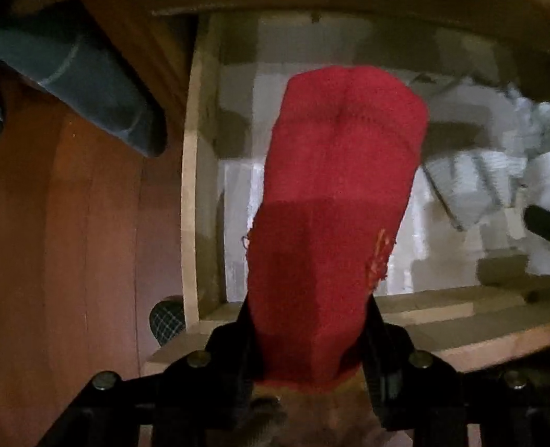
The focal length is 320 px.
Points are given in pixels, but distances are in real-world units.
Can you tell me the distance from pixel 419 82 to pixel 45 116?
0.742 metres

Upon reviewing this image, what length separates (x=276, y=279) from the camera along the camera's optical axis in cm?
9.5

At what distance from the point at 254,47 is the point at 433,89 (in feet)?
0.610

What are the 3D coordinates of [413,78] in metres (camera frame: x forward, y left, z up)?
(0.280, -0.138, 0.148)

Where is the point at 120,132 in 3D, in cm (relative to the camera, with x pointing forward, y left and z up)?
(25.4, 13.8, 7.8)

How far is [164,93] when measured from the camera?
0.220m

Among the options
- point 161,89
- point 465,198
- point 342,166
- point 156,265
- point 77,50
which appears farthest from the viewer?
point 156,265

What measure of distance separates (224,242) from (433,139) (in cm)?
21.0

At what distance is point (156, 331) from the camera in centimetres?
48.1

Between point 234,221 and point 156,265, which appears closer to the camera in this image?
point 234,221

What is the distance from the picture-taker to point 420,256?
0.891 ft

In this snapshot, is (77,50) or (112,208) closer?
(77,50)

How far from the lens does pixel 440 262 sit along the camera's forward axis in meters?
0.271

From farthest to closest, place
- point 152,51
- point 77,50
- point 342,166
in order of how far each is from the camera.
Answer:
point 152,51 → point 77,50 → point 342,166

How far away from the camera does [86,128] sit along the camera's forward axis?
0.559m

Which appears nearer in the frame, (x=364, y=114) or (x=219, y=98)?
(x=364, y=114)

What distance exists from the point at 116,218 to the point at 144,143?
298 millimetres

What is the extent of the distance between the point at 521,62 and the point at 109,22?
42.5cm

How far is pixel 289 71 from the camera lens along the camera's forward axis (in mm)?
283

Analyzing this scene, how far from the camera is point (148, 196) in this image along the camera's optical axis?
545mm

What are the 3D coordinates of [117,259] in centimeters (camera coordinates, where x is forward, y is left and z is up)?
(53.8, 28.9, -6.7)

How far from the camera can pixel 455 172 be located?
25.6cm

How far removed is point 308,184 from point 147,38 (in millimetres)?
139
